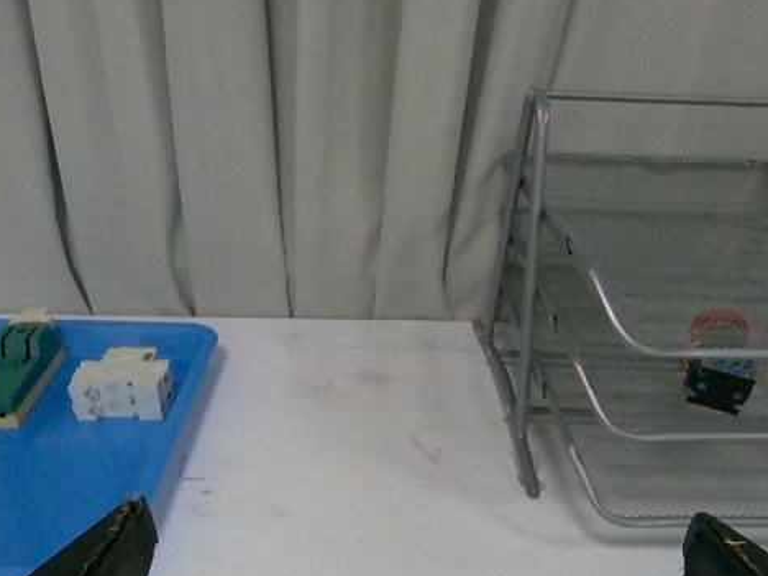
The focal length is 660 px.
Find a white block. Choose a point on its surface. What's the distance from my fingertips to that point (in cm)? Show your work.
Where the fingertips would meet: at (406, 507), depth: about 10.2 cm
White block: at (120, 384), depth: about 56.0 cm
Forward = object depth - fingertip depth = 56.0 - 10.2 = 45.8 cm
Right of the fingertips: about -20.4 cm
Down from the fingertips: about -0.8 cm
Total distance = sqrt(forward^2 + right^2 + down^2) = sqrt(45.8^2 + (-20.4)^2 + (-0.8)^2) = 50.1 cm
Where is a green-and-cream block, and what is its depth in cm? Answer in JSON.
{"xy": [10, 373], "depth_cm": 58.5}
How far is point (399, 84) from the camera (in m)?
0.593
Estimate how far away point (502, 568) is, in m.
0.439
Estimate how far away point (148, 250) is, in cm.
70.1
